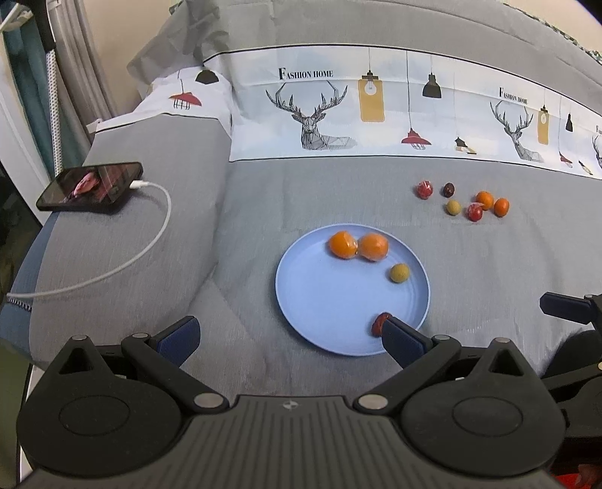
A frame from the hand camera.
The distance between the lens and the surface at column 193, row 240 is 304mm.
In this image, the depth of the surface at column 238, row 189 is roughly 506mm.
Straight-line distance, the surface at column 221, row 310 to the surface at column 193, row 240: 93mm.
